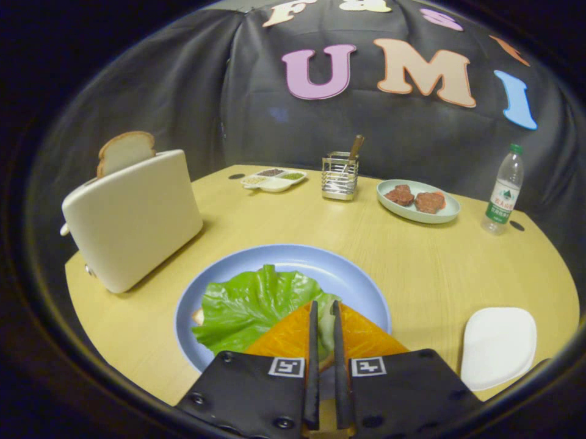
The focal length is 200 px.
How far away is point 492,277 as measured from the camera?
17.6 cm

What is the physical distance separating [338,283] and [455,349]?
168 mm

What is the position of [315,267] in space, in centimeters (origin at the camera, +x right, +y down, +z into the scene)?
(2.6, 6.8, 24.0)

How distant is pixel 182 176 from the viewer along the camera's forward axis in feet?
0.87

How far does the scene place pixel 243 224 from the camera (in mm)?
375

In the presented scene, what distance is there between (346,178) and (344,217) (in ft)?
0.38

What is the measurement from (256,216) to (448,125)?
27.31 inches

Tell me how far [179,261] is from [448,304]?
0.38 m

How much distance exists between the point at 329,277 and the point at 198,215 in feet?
0.80

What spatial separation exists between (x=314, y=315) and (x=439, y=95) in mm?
788

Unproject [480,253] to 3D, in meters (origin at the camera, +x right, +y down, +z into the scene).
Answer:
(0.321, 0.067, 0.230)

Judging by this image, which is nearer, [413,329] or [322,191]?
[413,329]

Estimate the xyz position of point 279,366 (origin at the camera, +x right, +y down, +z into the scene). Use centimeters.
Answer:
(-0.9, 6.8, 6.0)

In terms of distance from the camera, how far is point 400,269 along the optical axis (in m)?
0.23

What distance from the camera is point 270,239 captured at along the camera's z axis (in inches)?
12.70

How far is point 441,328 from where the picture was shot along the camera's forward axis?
0.459 ft

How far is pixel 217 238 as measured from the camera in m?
0.33

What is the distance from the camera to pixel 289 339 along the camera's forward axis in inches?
3.57

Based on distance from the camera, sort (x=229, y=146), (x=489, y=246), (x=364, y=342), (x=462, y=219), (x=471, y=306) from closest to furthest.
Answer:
(x=364, y=342) < (x=471, y=306) < (x=489, y=246) < (x=462, y=219) < (x=229, y=146)

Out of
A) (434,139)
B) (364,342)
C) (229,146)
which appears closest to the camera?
(364,342)

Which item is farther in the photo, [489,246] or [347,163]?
[347,163]

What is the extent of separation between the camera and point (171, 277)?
0.791ft

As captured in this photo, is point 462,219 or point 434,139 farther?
point 434,139
